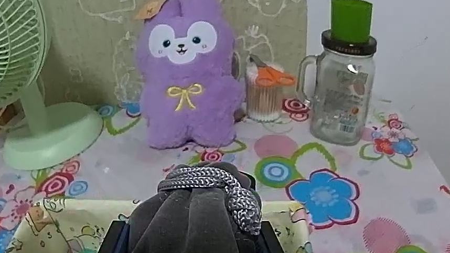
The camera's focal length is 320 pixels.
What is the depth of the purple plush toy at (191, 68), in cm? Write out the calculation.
Real size ≈ 11.9 cm
Endpoints: (142, 73), (230, 65)
Size in the image = √((230 − 142)² + (73 − 65)²) = 88 px
Depth = focal length × real size / size in the image = 320 × 11.9 / 88 = 43.3 cm
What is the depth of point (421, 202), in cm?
29.8
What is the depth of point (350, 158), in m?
0.376
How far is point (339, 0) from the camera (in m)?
0.325
